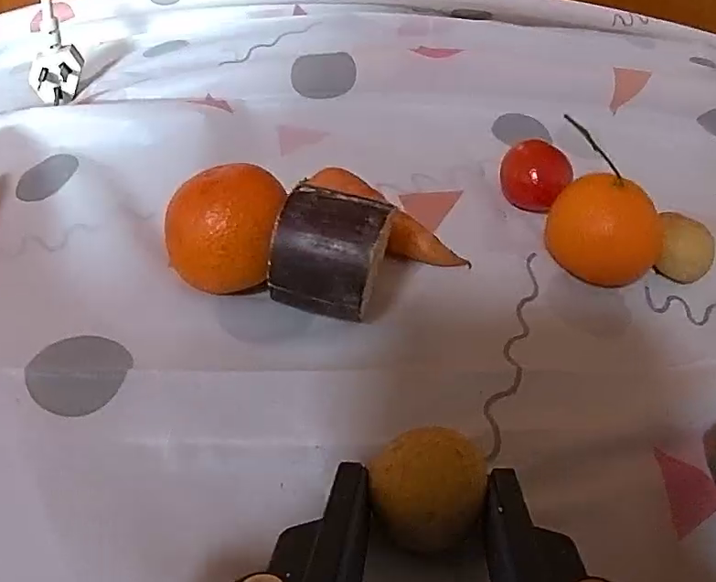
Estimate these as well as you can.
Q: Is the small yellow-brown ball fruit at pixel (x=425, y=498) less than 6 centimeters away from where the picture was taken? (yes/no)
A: No
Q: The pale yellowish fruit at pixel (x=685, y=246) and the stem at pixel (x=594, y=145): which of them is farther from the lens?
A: The stem
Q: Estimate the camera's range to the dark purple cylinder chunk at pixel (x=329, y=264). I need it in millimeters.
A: 141 millimeters
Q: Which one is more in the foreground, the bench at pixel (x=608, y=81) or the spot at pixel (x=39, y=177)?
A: The spot at pixel (x=39, y=177)
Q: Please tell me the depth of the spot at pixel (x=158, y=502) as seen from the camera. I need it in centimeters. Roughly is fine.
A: 11 centimeters
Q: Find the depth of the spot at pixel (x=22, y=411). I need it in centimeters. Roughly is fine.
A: 13 centimeters
